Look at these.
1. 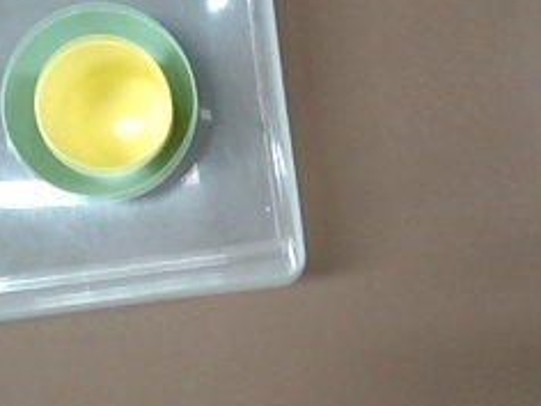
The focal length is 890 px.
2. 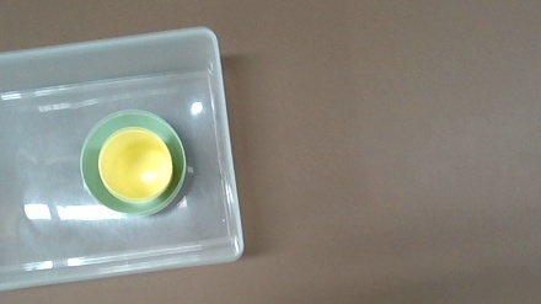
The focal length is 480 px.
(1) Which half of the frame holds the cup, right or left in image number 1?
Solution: left
